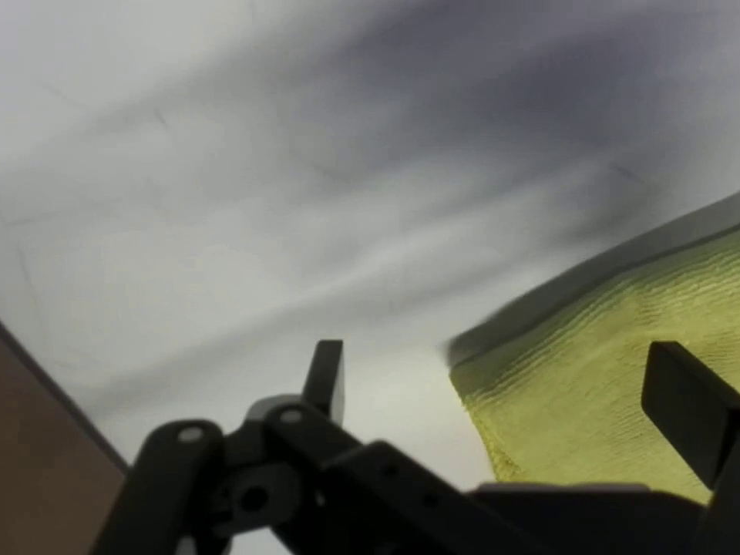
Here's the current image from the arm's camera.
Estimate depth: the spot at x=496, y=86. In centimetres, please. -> Approx. 16.3 cm
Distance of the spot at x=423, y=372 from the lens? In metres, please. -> Approx. 0.198 m
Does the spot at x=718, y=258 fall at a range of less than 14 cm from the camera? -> No
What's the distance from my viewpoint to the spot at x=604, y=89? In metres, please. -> Approx. 0.161 m
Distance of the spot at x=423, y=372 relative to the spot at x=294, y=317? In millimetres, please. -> Approx. 49 mm
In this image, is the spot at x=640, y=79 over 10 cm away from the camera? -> Yes
